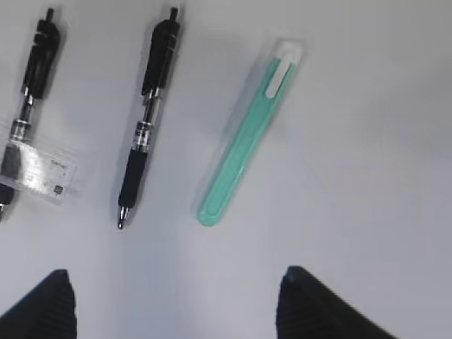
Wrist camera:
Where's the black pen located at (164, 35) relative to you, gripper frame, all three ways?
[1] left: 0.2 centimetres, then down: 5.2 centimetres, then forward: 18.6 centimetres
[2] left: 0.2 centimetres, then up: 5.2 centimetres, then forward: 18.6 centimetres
2
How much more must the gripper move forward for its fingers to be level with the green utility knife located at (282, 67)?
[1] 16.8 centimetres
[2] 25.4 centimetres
1
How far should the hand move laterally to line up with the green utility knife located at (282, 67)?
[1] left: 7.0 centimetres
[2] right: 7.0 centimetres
2
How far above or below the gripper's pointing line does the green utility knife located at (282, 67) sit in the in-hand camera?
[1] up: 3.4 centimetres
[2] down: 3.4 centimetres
1
